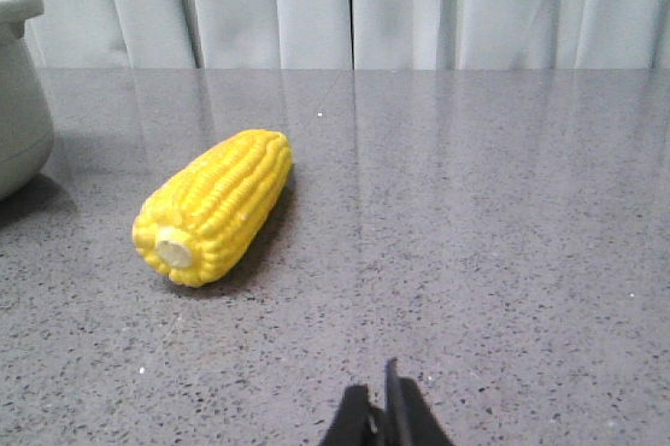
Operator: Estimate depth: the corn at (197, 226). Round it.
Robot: 0.27m
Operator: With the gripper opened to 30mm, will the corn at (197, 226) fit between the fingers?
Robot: nope
